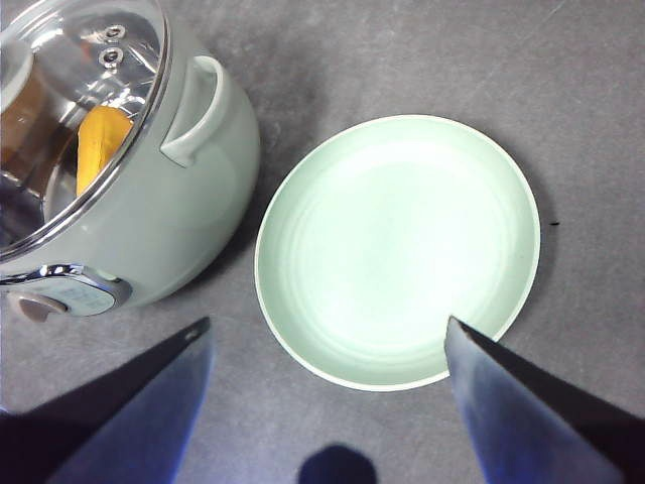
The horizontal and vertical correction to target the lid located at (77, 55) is 21.3 cm left and 7.9 cm up.
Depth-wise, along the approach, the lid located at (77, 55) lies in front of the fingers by 30.0 cm.
